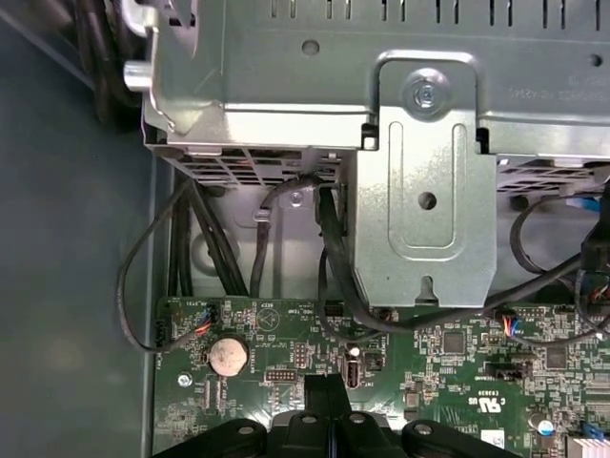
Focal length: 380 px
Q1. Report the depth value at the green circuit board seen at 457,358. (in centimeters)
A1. 20.7 cm

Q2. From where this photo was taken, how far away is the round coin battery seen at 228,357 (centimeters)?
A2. 19.9 cm

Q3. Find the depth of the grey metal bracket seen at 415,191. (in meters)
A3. 0.127 m

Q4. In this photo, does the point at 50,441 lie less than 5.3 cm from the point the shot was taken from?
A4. nope

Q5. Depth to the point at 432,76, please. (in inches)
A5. 5.1 in

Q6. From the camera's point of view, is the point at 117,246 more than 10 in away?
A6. nope

